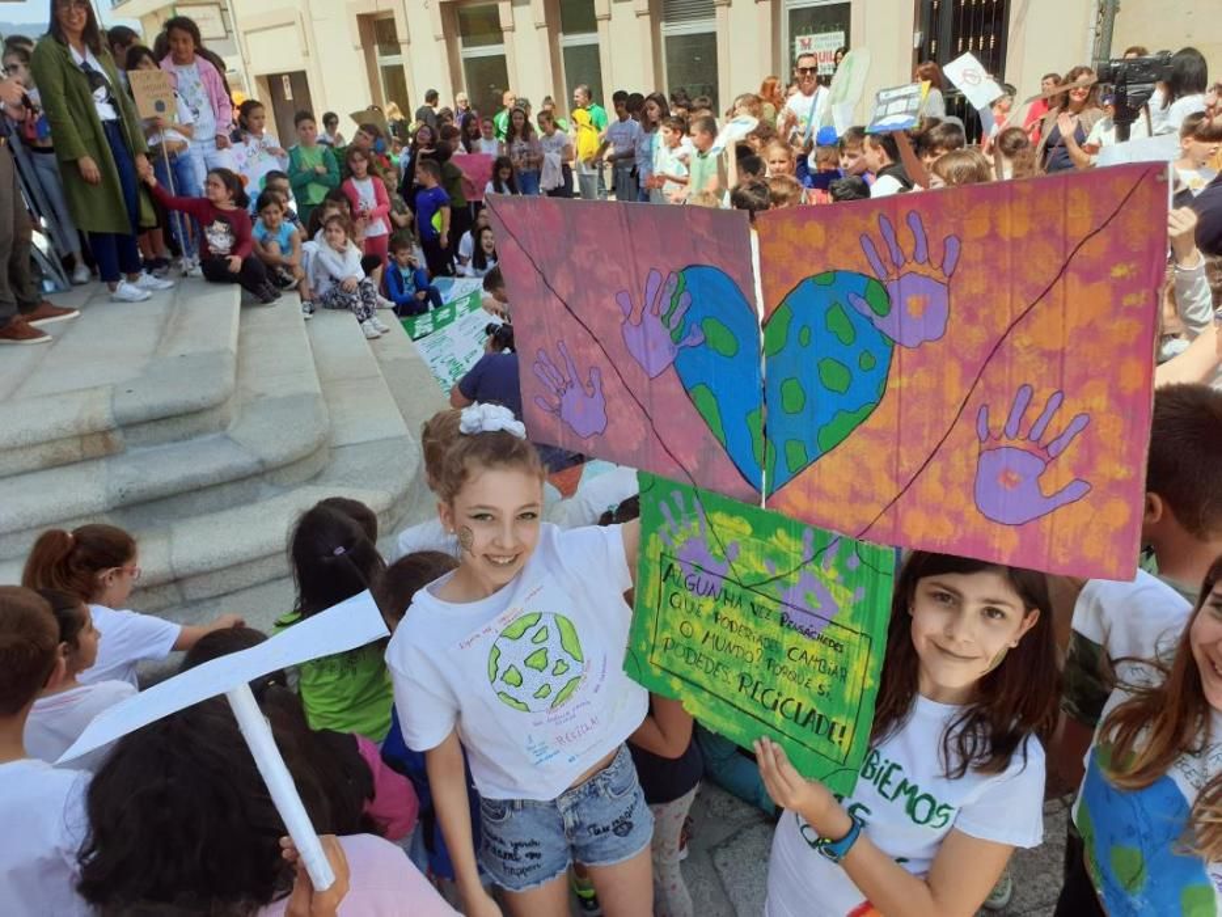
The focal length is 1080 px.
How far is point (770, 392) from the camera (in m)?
1.403
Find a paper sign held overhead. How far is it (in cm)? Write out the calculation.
Pixel: (862, 359)
Endpoints: (516, 322), (1150, 391)
Apparent size = √((1150 - 516)² + (391 - 322)²) = 638 px
Real size ≈ 76.1 cm
Distance = focal length × real size / apparent size = 1080 × 76.1 / 638 = 128.8 cm
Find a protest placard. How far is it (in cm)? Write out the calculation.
Pixel: (761, 626)
Endpoints: (641, 477), (869, 739)
Apparent size = √((869 - 641)² + (739 - 477)²) = 347 px
Real size ≈ 48.3 cm
Distance = focal length × real size / apparent size = 1080 × 48.3 / 347 = 150.3 cm
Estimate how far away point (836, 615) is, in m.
1.431
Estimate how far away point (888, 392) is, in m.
1.294
